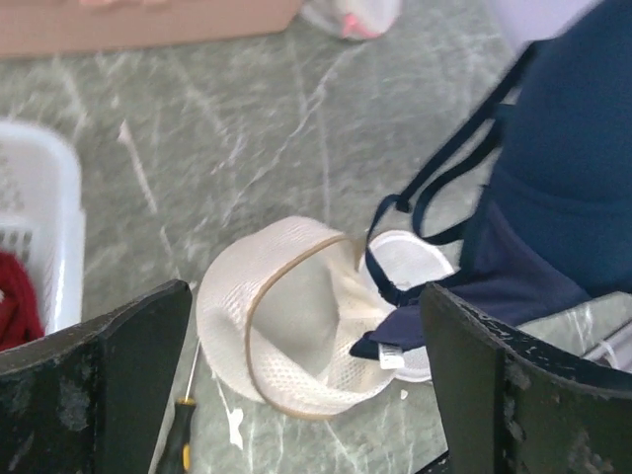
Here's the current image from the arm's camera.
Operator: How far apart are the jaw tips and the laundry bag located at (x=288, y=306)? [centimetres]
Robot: Approximately 28 cm
